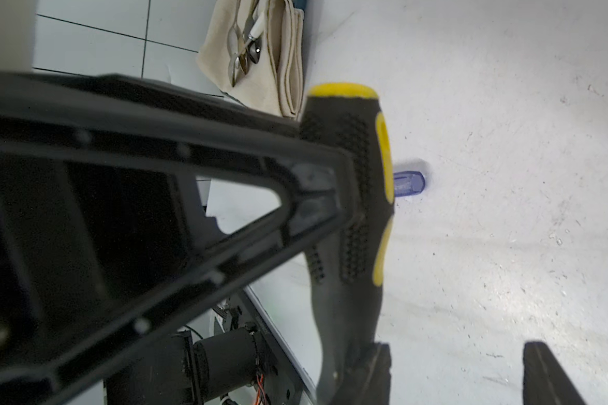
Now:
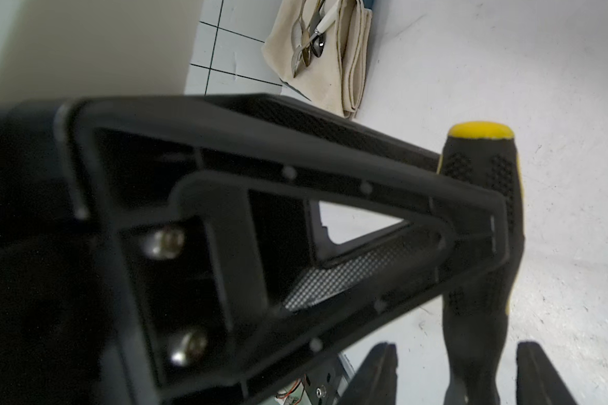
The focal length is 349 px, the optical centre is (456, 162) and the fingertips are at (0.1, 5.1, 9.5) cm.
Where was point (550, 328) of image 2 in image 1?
[492, 313]
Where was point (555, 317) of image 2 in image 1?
[496, 302]
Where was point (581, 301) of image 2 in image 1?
[518, 283]
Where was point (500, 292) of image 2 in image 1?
[364, 258]
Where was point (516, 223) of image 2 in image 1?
[373, 184]
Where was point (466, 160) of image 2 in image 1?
[316, 119]
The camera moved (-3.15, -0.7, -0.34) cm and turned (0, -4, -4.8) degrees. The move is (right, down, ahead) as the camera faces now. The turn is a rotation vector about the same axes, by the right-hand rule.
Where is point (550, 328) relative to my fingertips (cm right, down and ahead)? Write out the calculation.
Match in image 1: (492, 313)
Lens distortion: small
Corrected for the turn = (492, 313) rotated by (0, 4, 4.8) degrees = (504, 318)
Shift in x = 504 - 550 = -46 px
Pixels from centre = 504 - 456 = 48 px
Depth = (focal length * move right - pixels from centre * move ahead) / shift = (349 * (-3.15) - 48 * (-0.34)) / (-46) = (-1099.35 - (-16.32)) / (-46) = -1083.03 / (-46) = 23.5 cm
Right of the camera: about 6.3 cm
Down from the camera: about 10.4 cm
From the fingertips = (right, down, depth) - fingertips = (6.3, 10.4, 23.5) - (0.1, 5.1, 9.5) = (6.2, 5.3, 14.0) cm
Would the fingertips close on that exact spot? no
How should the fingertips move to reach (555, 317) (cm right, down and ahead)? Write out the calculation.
Match in image 1: (496, 302)
Lens distortion: small
Corrected for the turn = (496, 302) rotated by (0, 4, 4.8) degrees = (509, 307)
Shift in x = 509 - 555 = -46 px
Pixels from centre = 509 - 456 = 53 px
Depth = (focal length * move right - pixels from centre * move ahead) / shift = (349 * (-3.15) - 53 * (-0.34)) / (-46) = (-1099.35 - (-18.02)) / (-46) = -1081.33 / (-46) = 23.5 cm
Right of the camera: about 6.7 cm
Down from the camera: about 9.8 cm
From the fingertips = (right, down, depth) - fingertips = (6.7, 9.8, 23.5) - (0.1, 5.1, 9.5) = (6.6, 4.7, 14.0) cm
Would the fingertips close on that exact spot? no
